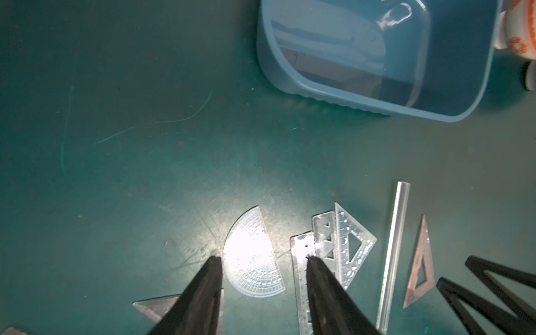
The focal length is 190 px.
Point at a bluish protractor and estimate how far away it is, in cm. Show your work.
Position in the image: (249, 231)
Edge pixels: (236, 220), (260, 297)
Apparent span = sqrt((260 - 236)^2 + (297 - 220)^2) = 81 px
True span ≈ 9.5 cm
Depth = focal length * true span / apparent span = 190 * 9.5 / 81 = 22.3 cm
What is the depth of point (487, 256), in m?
0.337
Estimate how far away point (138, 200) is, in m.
0.174
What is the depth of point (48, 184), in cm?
15.5
